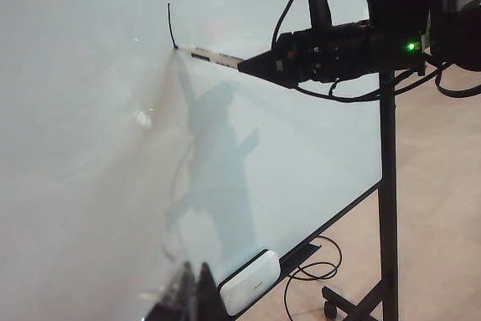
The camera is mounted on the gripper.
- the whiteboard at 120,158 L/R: left
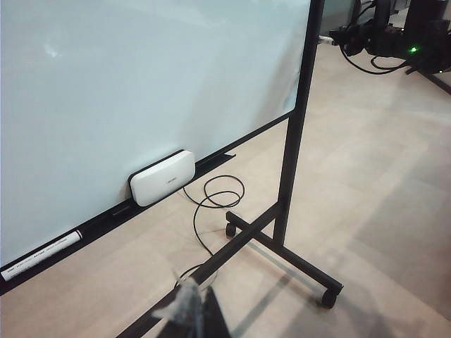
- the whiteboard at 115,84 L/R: left
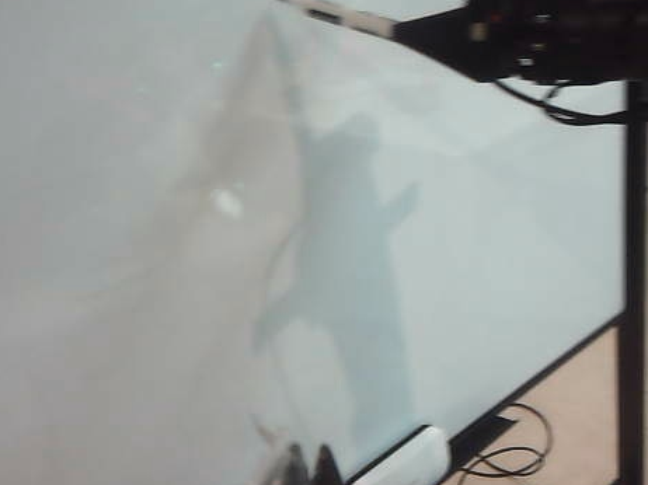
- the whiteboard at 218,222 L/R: left
